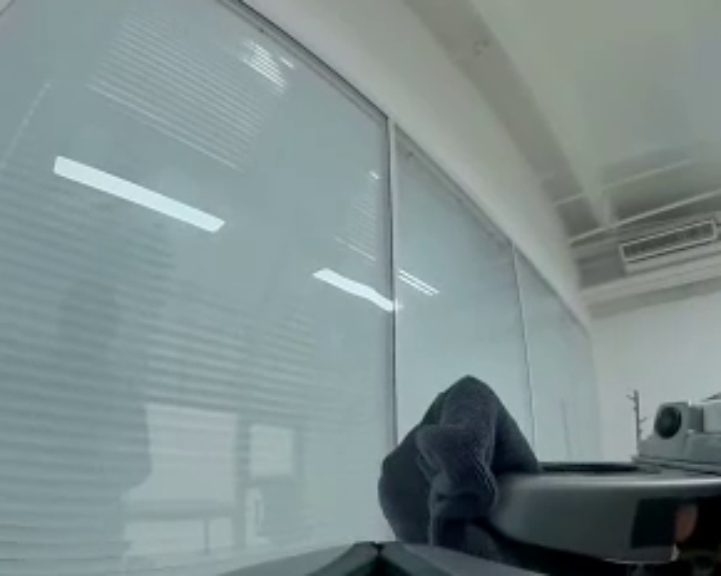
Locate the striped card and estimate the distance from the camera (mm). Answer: No striped card in view
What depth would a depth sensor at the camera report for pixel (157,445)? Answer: 508 millimetres
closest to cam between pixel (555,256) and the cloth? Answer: The cloth
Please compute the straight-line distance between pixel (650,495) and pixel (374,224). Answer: 1013 millimetres
